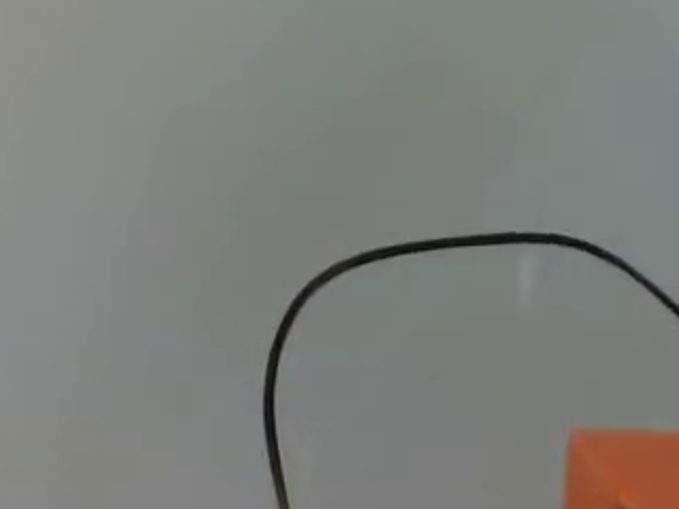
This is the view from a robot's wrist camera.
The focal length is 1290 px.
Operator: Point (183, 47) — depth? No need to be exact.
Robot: About 25 cm.
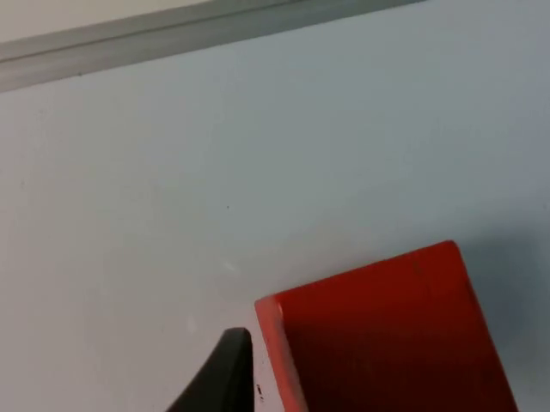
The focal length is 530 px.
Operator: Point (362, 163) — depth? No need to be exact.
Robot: About 20 cm.
